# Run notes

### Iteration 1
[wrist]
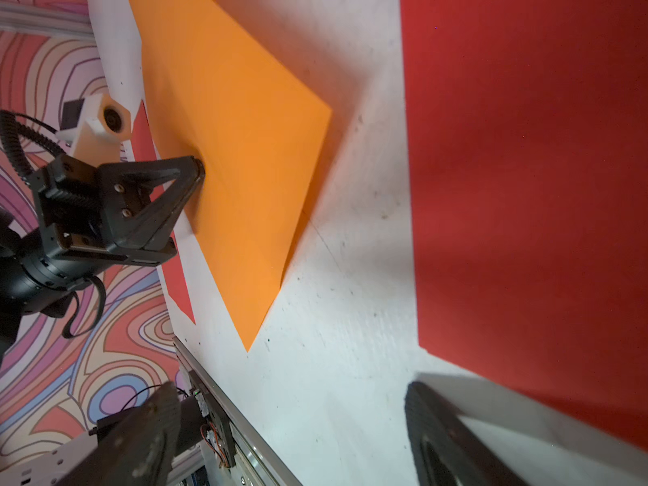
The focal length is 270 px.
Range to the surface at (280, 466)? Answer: 23.3 centimeters.

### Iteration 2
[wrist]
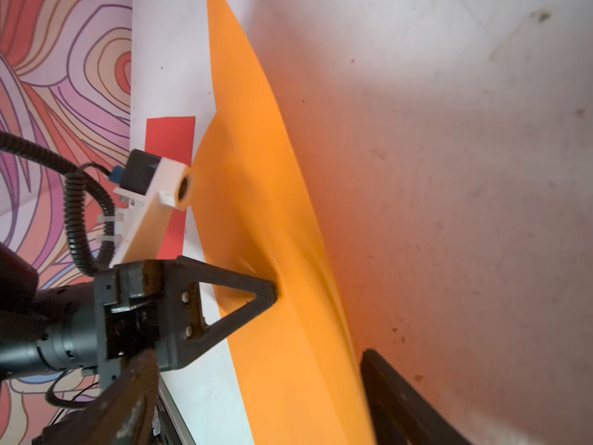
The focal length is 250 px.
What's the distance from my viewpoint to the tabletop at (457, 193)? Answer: 11.2 centimeters.
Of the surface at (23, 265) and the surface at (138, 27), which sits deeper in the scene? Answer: The surface at (138, 27).

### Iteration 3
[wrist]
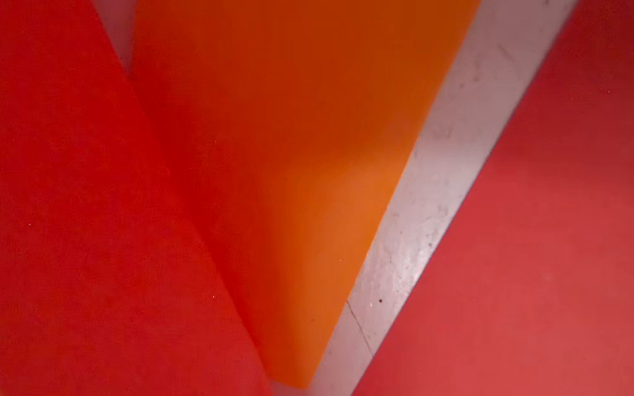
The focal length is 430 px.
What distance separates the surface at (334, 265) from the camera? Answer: 16.5 centimeters.
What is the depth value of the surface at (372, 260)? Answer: 16.0 centimeters.

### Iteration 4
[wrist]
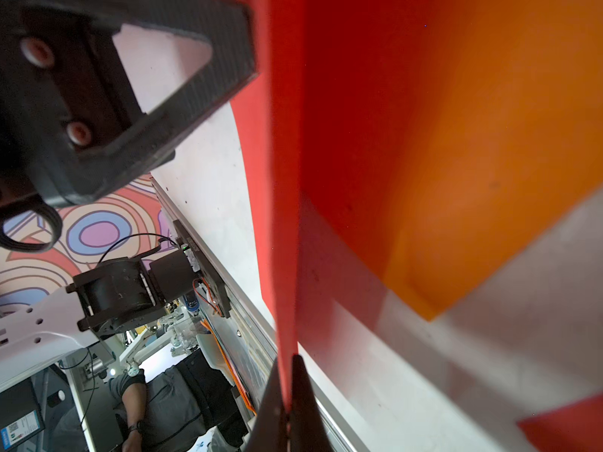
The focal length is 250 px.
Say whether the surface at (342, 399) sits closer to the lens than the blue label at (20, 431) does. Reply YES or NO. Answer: YES.
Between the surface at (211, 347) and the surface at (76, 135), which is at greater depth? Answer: The surface at (211, 347).
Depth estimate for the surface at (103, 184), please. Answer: 9.1 centimeters.

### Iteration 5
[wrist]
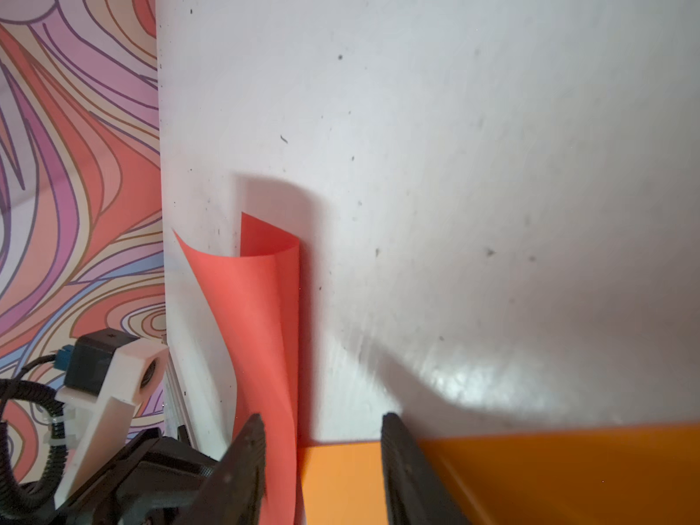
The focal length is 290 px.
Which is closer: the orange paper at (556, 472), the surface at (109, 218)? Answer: The orange paper at (556, 472).

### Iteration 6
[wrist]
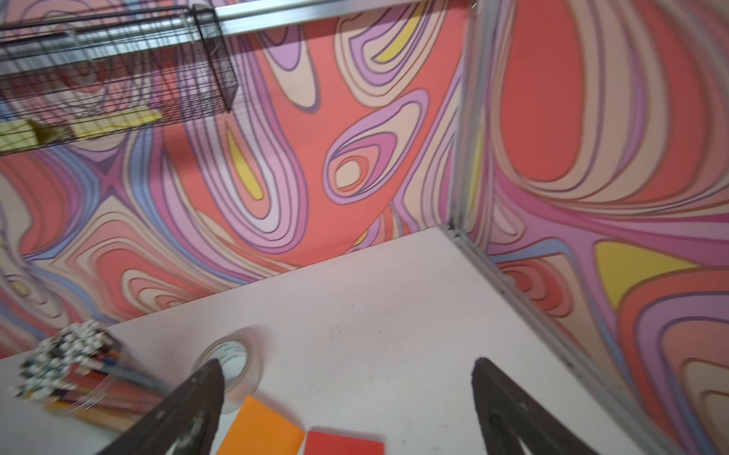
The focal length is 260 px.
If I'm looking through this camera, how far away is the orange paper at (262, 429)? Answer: 36.6 centimeters.
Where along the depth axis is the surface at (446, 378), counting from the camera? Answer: 38.8 centimeters.
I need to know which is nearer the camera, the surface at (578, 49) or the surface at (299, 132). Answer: The surface at (578, 49).
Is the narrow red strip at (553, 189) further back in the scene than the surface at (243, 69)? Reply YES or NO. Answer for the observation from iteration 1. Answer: NO.
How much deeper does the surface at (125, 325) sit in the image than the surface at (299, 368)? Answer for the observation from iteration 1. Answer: 44.5 centimeters.
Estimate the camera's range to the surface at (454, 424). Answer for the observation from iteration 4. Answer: 8.2 centimeters.
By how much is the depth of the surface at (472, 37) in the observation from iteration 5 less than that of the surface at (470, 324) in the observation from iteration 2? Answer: 4.0 centimeters.
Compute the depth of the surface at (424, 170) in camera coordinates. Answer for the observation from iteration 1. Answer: 7.8 centimeters.
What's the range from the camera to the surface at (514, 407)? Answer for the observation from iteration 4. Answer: 6.2 centimeters.
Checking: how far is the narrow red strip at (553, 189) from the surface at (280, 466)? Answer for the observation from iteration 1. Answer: 27.1 centimeters.
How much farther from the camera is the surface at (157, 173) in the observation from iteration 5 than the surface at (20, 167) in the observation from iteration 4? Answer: 39.9 centimeters.
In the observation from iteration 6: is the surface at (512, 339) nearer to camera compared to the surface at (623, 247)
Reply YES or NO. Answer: NO.
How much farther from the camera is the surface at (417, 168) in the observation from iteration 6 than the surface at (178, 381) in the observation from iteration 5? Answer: 13.7 centimeters.
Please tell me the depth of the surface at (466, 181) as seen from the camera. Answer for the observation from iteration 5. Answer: 7.5 centimeters.
